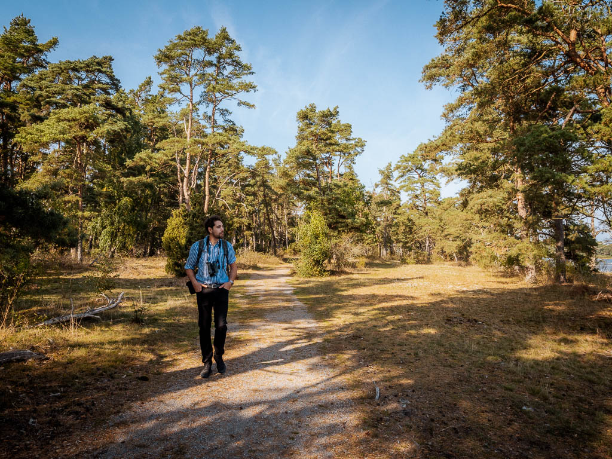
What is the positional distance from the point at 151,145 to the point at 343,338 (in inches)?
1382

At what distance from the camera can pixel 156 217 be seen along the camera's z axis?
30500 millimetres

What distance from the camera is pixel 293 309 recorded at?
9.33 metres

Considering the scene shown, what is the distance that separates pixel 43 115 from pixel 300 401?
29286 millimetres

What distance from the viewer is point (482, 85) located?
1016cm

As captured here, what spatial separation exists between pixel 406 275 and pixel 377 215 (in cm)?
3465

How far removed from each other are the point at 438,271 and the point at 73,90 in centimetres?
3250

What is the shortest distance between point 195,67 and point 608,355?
87.8ft

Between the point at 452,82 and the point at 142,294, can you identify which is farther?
the point at 452,82

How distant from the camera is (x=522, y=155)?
966 cm

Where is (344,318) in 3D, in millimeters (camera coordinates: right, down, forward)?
(1112, 2561, 8250)

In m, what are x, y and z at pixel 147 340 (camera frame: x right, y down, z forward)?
(-3.06, 2.14, 5.51)

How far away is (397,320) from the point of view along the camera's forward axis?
25.7 feet

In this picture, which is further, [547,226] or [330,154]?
[330,154]

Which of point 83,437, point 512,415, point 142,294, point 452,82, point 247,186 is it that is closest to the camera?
point 83,437

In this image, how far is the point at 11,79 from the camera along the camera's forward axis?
67.0 ft

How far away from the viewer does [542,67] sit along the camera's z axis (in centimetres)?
966

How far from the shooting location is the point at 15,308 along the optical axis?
20.4 ft

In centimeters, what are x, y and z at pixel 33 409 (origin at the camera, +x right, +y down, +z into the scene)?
(-284, 188, 299)

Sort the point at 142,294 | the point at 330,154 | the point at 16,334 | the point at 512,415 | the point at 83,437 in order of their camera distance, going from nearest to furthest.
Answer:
the point at 83,437, the point at 512,415, the point at 16,334, the point at 142,294, the point at 330,154

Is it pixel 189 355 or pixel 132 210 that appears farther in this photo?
pixel 132 210

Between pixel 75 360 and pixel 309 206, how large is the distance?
2071cm

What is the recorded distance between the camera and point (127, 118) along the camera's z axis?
27891 millimetres
